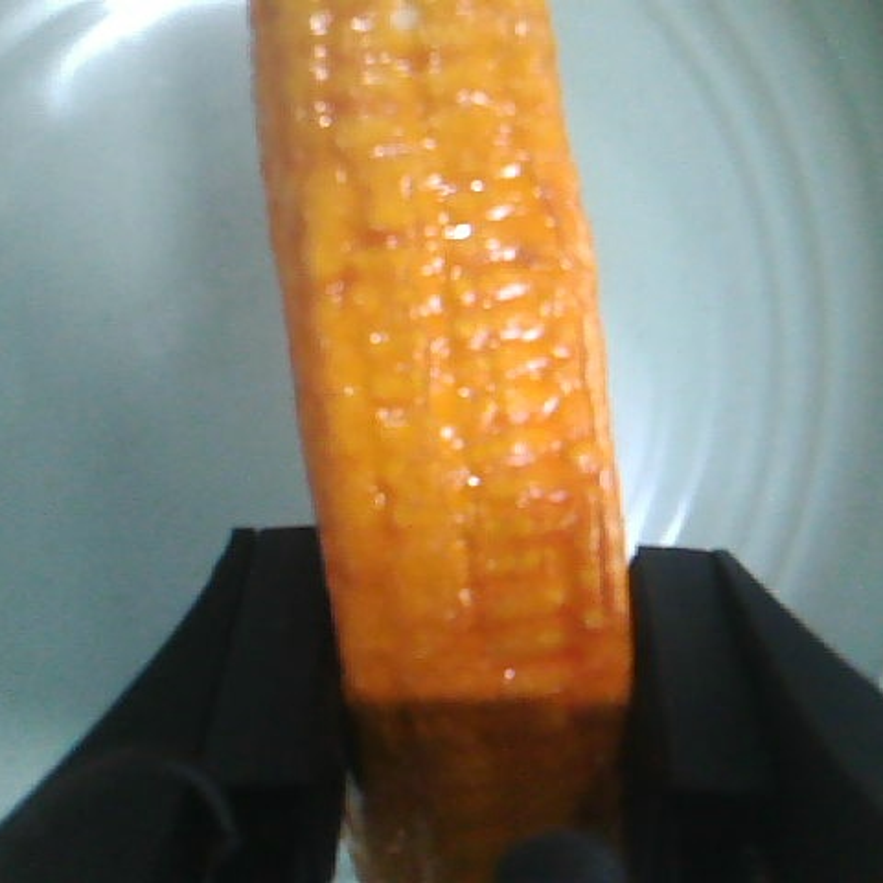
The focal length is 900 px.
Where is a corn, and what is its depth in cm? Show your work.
Pixel: (431, 229)
Opposite edges: (304, 449), (607, 408)
Span in the image = √((607 - 304)² + (449 - 408)²) = 306 px
Physical span ≈ 3.0 cm
Distance from the camera = focal length · physical span / span in the image = 900 · 3.0 / 306 = 8.8 cm
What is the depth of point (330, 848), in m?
0.086
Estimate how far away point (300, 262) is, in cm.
8.5
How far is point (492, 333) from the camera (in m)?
0.085
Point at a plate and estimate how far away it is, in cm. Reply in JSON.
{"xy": [94, 409], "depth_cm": 13.1}
